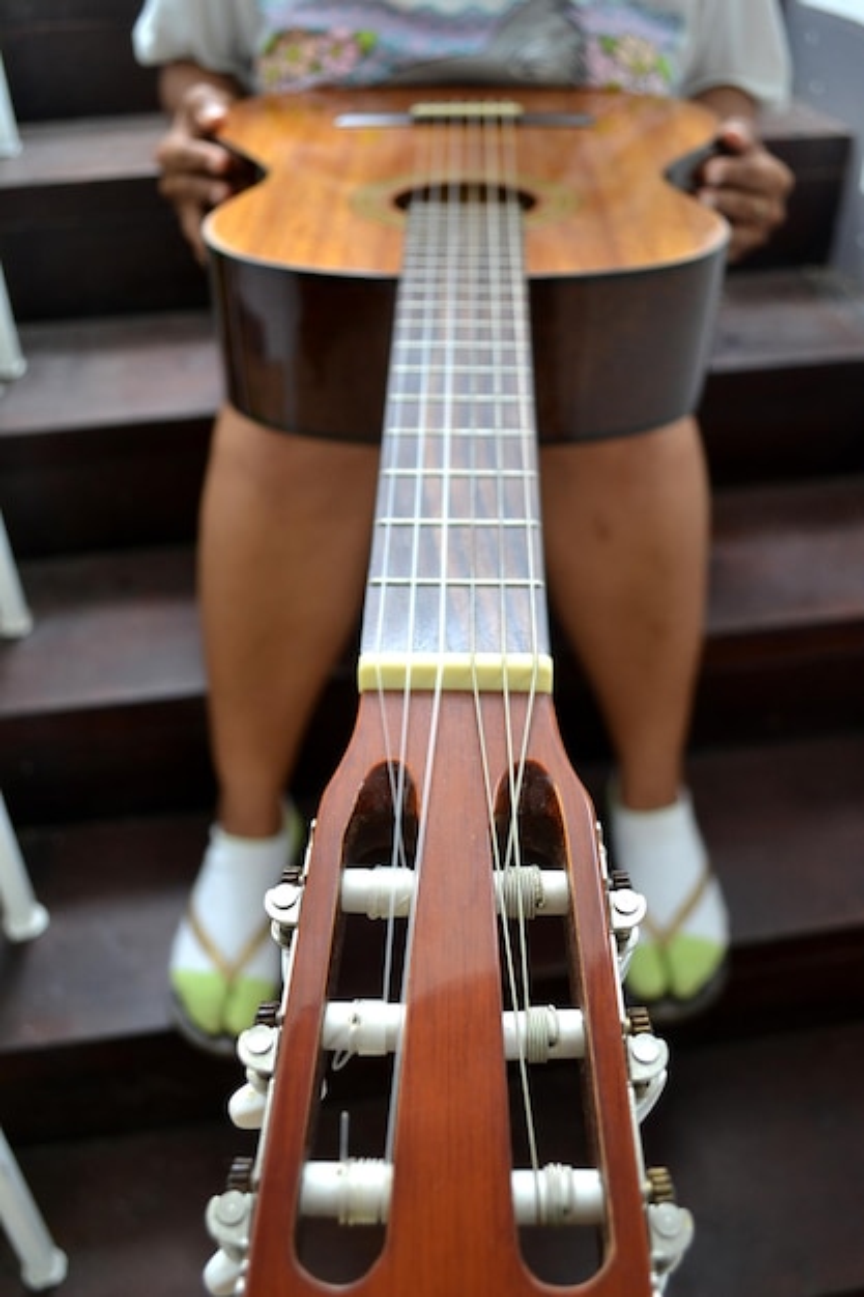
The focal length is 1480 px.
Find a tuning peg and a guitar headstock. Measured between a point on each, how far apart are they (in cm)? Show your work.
Tuning peg: at (666, 1225), depth ≈ 27.1 cm
Guitar headstock: at (452, 1045), depth ≈ 28.5 cm
Offset across the image ≈ 4.8 cm
Depth offset = 28.5 − 27.1 = 1.4 cm
Straight-line distance = √(offset across the image² + depth offset²) = √(4.8² + 1.4²) = 5.0 cm
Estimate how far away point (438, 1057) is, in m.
0.284
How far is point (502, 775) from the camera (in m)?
0.323
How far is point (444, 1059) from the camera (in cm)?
28.4
